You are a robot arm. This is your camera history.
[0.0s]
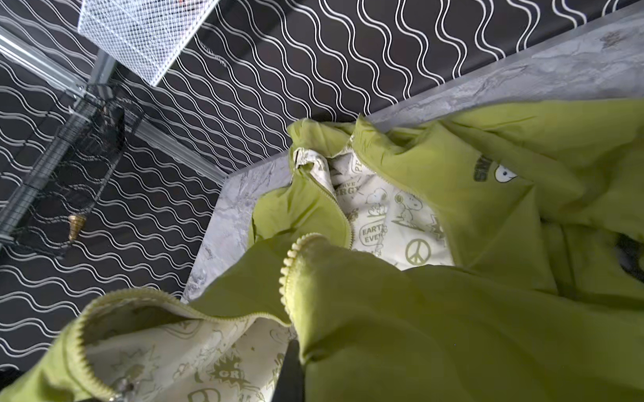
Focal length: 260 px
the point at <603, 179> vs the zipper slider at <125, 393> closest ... the zipper slider at <125, 393>
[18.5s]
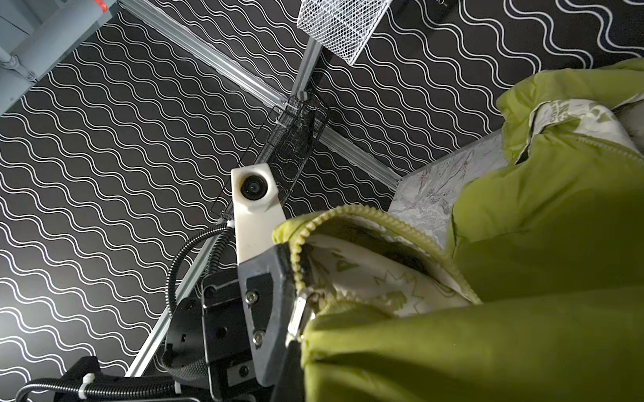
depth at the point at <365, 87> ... 25.7 in
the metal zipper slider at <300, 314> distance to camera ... 4.2 in
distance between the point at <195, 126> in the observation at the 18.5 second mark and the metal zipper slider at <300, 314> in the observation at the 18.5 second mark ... 29.2 in
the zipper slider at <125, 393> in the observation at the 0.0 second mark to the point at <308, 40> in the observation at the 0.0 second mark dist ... 19.0 in
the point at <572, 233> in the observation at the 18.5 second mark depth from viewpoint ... 11.5 in
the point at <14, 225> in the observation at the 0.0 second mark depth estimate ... 19.8 in
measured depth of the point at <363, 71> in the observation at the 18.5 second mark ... 24.3 in
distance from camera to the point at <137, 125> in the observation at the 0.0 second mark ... 26.0 in
